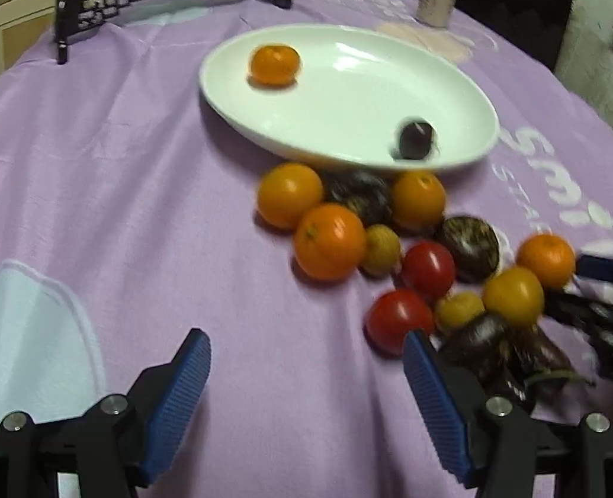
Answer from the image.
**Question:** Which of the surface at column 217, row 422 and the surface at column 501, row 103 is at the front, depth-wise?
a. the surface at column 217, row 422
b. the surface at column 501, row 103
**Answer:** a. the surface at column 217, row 422

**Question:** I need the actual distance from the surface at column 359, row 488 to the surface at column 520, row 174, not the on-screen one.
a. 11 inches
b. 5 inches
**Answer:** a. 11 inches

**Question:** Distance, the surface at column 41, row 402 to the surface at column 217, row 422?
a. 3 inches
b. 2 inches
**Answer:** a. 3 inches

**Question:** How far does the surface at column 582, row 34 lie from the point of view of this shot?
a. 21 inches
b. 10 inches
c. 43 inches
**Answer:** c. 43 inches

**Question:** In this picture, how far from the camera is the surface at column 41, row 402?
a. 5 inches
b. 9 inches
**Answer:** a. 5 inches

